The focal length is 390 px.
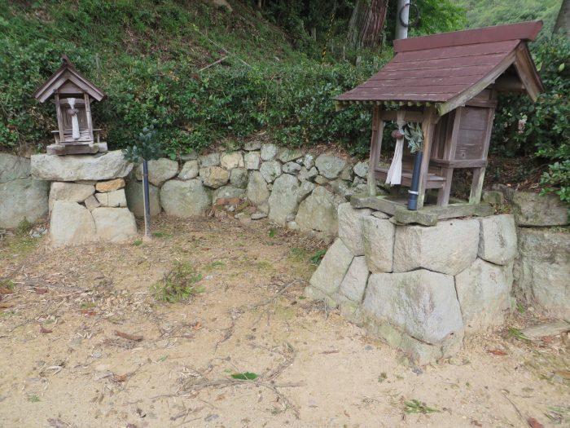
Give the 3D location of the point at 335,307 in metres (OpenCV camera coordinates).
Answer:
(0.54, 0.99, 4.10)

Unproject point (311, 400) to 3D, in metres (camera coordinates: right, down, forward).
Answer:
(0.20, 1.43, 2.96)

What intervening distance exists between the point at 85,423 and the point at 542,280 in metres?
4.20

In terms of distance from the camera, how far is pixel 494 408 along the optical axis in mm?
2914

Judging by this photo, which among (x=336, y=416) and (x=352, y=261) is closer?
(x=336, y=416)

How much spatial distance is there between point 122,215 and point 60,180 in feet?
2.98

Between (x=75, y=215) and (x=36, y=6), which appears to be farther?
(x=36, y=6)

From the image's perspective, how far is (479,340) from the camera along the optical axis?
11.9 feet

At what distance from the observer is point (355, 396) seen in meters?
3.01

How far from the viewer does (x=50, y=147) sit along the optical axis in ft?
16.6

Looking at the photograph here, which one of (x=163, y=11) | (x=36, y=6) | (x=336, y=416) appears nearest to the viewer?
(x=336, y=416)

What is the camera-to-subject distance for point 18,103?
5309mm

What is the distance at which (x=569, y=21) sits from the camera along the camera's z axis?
4.84 meters

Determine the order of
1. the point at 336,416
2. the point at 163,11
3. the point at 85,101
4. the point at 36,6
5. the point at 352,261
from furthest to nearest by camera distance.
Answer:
the point at 163,11, the point at 36,6, the point at 85,101, the point at 352,261, the point at 336,416

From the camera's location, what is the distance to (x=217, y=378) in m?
3.13

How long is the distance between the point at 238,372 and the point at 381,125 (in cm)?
265

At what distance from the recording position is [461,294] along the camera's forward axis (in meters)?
3.57

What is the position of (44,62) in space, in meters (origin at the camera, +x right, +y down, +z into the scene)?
(-3.37, -2.12, 5.42)

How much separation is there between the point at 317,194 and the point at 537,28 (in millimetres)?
3256

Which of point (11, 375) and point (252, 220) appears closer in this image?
point (11, 375)

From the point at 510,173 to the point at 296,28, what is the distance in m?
8.96

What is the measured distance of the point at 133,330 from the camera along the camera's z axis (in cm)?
371

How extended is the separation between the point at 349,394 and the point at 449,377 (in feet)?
2.87
